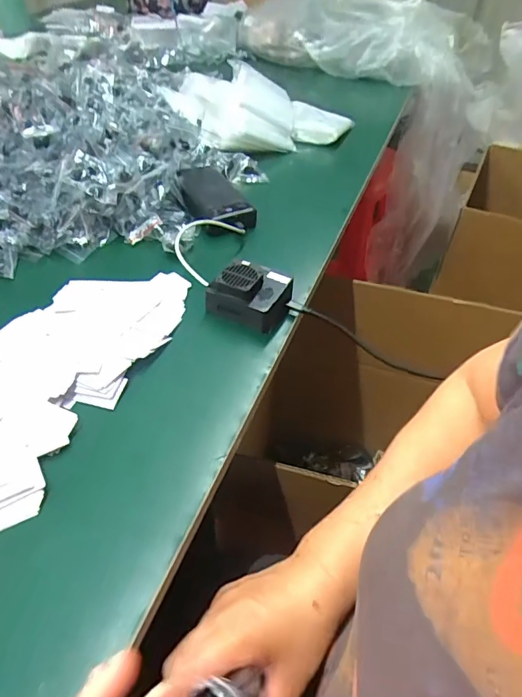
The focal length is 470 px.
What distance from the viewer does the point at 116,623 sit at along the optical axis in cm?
30.4

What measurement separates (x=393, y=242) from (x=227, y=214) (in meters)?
1.12

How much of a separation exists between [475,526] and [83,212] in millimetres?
581

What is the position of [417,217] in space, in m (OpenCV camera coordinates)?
(0.519, -0.433, 1.539)

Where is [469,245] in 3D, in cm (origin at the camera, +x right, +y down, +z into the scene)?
(47.4, -23.4, 105.7)

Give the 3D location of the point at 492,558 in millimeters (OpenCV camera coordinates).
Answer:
(88, 80, 176)

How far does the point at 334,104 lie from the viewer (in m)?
1.29

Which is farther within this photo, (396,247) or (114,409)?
(396,247)

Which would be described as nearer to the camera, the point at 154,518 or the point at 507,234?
the point at 154,518

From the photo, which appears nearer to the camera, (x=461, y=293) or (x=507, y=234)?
(x=507, y=234)

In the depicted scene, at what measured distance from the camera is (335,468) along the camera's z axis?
104.2 cm

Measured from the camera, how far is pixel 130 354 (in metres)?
0.46

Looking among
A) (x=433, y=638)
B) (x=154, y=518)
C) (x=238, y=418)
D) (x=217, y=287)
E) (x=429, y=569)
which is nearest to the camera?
(x=433, y=638)

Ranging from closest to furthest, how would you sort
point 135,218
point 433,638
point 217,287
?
point 433,638, point 217,287, point 135,218

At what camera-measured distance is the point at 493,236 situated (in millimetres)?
1041

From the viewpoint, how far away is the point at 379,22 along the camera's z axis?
1.19m

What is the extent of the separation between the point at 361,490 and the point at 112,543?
0.20 meters

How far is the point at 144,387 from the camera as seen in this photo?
1.447ft

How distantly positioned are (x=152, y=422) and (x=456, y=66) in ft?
4.40

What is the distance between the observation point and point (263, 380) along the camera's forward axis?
0.45m

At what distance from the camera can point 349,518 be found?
37.2 cm

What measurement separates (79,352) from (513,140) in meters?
2.12

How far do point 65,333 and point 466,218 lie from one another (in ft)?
2.84
